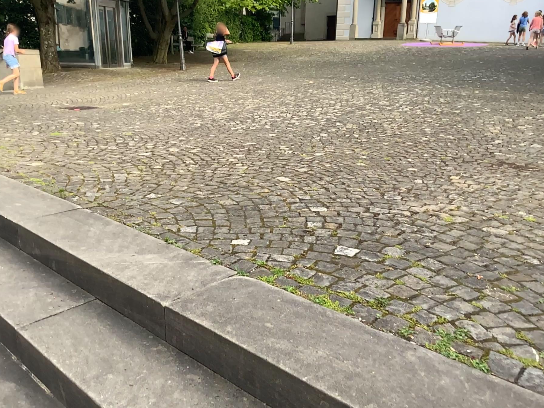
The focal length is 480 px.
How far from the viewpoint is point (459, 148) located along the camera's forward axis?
469 centimetres

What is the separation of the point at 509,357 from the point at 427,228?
1191 millimetres

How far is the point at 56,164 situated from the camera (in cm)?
378

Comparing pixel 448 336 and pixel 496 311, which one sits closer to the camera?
pixel 448 336

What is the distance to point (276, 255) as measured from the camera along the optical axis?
2.12 meters

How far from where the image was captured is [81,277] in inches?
81.0

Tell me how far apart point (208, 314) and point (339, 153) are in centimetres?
296

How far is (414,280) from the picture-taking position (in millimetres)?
1881

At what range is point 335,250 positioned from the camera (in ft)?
7.18

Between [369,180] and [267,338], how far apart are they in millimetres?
2235

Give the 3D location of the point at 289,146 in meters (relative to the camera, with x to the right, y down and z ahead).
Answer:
(0.17, -0.53, 4.49)

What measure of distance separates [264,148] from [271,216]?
183 centimetres

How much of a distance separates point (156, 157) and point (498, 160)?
3020 millimetres

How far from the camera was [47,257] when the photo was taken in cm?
230

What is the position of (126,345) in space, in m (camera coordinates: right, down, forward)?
(-0.50, 0.49, 1.65)

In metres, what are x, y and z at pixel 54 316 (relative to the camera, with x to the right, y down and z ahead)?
(-0.84, 0.43, 1.83)

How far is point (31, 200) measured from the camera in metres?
2.78

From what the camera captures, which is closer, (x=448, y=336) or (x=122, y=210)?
(x=448, y=336)

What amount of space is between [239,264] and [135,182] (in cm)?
157

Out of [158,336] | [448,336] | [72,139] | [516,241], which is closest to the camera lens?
[448,336]

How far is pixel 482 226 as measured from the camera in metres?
2.57

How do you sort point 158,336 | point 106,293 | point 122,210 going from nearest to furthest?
1. point 158,336
2. point 106,293
3. point 122,210

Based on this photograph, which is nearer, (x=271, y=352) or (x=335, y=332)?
(x=271, y=352)
